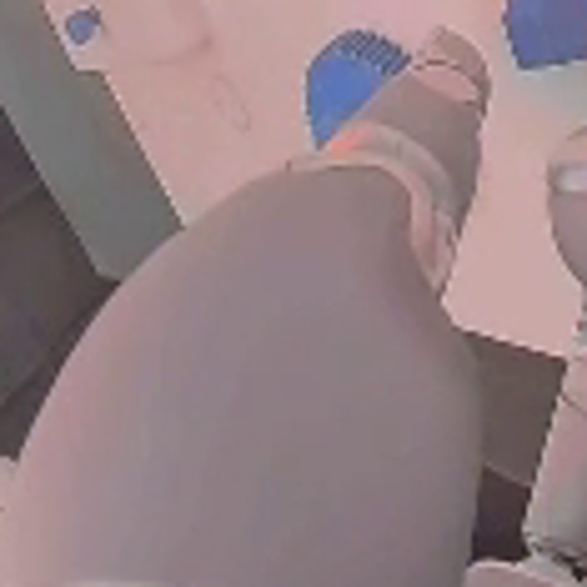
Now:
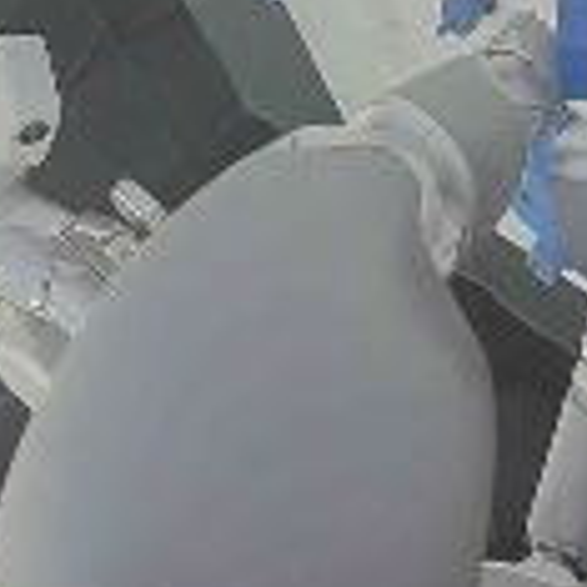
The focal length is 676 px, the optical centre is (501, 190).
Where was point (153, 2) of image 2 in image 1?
[7, 188]
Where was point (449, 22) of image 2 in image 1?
out of view
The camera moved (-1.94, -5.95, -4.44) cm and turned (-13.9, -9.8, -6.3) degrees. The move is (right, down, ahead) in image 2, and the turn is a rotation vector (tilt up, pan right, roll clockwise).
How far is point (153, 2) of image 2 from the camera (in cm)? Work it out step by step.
Match in image 1: (7, 188)
Lens distortion: too large to triangulate
Estimated depth ≈ 105.4 cm
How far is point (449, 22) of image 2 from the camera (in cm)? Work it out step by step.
Match in image 1: out of view, so can't triangulate
Estimated depth ≈ 21.8 cm
